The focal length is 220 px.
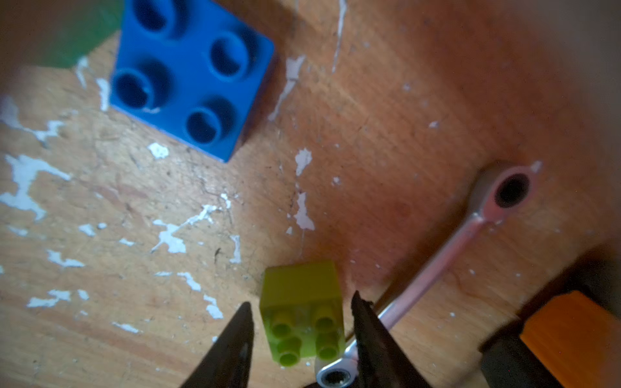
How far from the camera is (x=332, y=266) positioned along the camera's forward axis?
0.094 metres

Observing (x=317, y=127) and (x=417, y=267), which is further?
(x=417, y=267)

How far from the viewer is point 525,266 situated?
0.105m

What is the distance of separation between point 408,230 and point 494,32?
0.068 m

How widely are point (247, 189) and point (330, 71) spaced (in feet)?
0.155

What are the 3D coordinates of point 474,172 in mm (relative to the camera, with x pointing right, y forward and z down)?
(66, 85, -7)

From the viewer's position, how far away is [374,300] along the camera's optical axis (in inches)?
4.21

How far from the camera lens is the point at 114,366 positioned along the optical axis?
0.113 meters

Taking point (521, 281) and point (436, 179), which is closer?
point (436, 179)

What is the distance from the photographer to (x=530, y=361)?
103 millimetres

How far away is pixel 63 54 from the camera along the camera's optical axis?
63 millimetres

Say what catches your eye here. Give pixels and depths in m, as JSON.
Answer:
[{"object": "metal wrench", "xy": [437, 265], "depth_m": 0.094}, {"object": "lime lego brick", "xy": [299, 285], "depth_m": 0.086}, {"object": "blue square brick", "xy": [191, 76], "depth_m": 0.052}]

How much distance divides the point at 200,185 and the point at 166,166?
12mm

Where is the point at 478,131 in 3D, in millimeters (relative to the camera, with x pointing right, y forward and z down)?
(63, 79, -20)

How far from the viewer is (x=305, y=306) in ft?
0.263

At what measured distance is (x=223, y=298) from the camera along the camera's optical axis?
100 mm

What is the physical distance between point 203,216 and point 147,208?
2.0cm
